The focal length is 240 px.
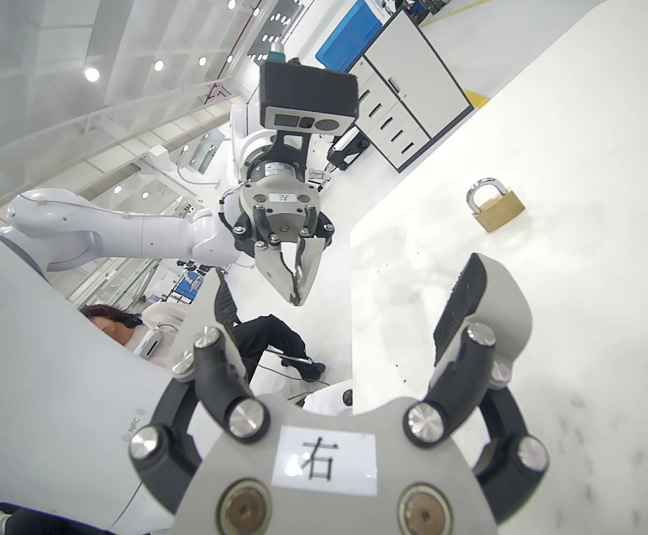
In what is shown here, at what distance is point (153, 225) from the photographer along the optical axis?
42.1 centimetres

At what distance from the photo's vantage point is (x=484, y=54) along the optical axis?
214.6cm

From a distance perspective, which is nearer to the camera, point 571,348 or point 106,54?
point 571,348

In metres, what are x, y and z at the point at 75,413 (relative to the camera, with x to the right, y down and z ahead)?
(-0.297, 0.181, 0.258)

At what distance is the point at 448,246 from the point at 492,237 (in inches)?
2.13

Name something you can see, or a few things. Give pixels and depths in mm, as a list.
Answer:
- padlock (494, 205): 251 mm

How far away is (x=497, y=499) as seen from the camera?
0.167 ft

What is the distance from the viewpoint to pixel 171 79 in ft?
13.539

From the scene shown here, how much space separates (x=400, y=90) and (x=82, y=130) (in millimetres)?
4376

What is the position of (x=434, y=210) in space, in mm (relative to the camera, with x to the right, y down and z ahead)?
(168, -76, 370)

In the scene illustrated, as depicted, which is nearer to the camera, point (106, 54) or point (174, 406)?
point (174, 406)

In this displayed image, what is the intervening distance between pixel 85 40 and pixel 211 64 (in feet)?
9.651

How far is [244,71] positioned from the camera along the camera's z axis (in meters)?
5.102

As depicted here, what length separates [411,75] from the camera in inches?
67.64

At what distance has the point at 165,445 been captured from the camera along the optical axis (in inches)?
2.26

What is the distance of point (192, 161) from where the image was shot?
505.9 cm

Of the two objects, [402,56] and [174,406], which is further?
[402,56]

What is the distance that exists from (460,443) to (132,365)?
1.374 ft
